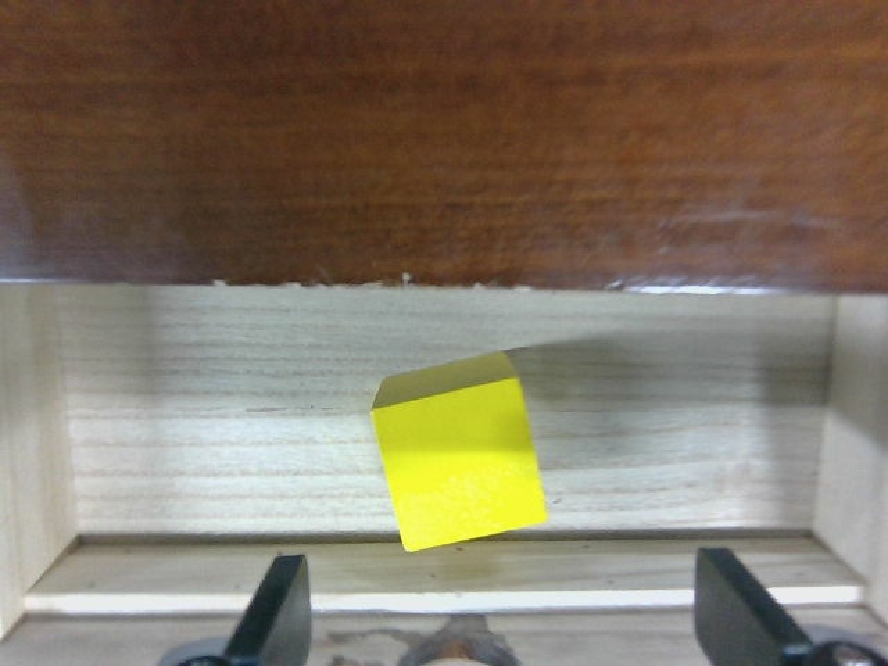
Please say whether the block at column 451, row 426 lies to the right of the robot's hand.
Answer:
no
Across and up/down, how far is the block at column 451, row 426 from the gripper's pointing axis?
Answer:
Shift 1.1 cm left and 2.1 cm up.
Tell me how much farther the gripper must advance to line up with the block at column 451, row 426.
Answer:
About 5.7 cm along the axis.
